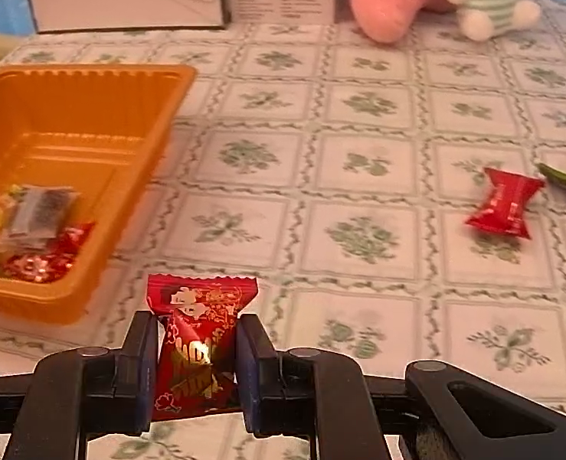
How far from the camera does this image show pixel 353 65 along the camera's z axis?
0.60 metres

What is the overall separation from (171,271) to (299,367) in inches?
12.18

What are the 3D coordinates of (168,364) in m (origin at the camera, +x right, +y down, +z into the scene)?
(-0.026, 0.032, 0.130)

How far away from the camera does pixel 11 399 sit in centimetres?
8.0

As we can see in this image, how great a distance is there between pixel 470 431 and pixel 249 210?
378mm

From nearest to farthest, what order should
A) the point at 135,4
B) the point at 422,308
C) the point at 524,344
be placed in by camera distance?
the point at 524,344, the point at 422,308, the point at 135,4

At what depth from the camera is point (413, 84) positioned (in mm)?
569

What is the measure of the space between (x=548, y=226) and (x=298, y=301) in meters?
0.21

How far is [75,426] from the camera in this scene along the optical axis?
0.07m

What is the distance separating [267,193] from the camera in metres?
0.46

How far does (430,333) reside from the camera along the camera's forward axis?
0.35 m

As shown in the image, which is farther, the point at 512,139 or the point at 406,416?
the point at 512,139

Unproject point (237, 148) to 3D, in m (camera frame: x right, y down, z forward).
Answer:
(-0.040, -0.073, 0.504)

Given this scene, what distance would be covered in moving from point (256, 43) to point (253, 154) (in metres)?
0.22

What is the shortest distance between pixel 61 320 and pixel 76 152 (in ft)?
0.68

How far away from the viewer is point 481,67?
23.44 inches

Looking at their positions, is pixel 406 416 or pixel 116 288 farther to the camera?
pixel 116 288

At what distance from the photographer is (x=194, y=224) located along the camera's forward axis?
43.5 cm

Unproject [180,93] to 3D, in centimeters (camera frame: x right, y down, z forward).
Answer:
(-8.3, -11.1, 45.3)

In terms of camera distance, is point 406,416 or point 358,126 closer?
point 406,416

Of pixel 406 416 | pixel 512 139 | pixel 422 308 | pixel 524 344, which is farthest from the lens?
pixel 512 139

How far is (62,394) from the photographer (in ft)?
0.26

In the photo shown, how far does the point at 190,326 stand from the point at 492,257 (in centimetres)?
31.5
